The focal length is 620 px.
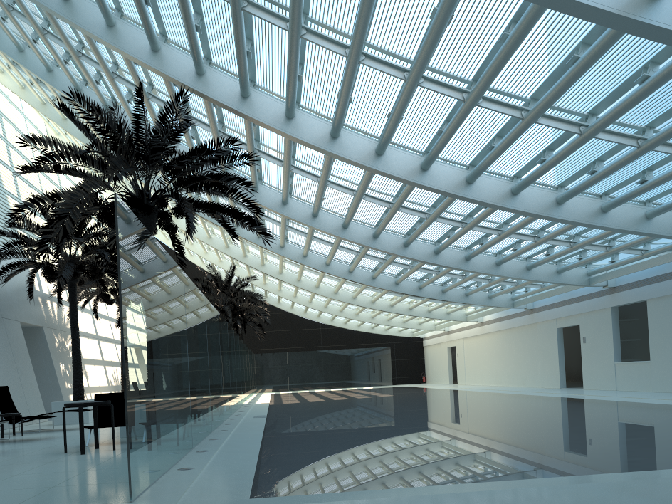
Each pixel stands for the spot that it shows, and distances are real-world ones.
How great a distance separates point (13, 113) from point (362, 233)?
54.2ft

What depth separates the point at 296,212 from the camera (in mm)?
18836

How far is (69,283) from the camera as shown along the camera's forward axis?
1791 centimetres

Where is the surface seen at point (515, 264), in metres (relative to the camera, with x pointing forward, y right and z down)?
(19.20, 5.43, 0.40)

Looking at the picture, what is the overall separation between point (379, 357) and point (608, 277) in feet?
81.3

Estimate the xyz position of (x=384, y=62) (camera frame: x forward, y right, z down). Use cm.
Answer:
(1011, 73, -281)

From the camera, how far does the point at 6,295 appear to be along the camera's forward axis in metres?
19.0

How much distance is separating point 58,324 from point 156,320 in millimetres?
18343

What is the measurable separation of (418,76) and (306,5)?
194 centimetres

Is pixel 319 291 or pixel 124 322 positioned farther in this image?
pixel 319 291

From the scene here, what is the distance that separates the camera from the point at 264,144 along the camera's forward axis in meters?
16.0

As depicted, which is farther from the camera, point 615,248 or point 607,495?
point 615,248

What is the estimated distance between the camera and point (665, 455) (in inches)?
246

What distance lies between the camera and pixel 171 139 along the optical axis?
1253 cm

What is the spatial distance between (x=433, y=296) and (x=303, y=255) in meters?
5.42

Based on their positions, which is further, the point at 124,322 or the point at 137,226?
the point at 137,226

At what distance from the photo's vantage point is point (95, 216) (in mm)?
12461

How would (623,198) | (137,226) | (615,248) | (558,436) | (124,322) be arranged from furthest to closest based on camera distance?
(615,248) → (623,198) → (558,436) → (137,226) → (124,322)

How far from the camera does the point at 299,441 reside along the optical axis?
31.4 feet

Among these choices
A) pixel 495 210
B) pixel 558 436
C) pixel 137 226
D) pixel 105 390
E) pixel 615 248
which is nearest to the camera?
pixel 137 226

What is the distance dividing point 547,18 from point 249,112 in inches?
1054

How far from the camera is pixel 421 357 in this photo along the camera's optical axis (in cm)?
4331

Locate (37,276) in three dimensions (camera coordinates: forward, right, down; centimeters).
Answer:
(2254, -1082, 88)
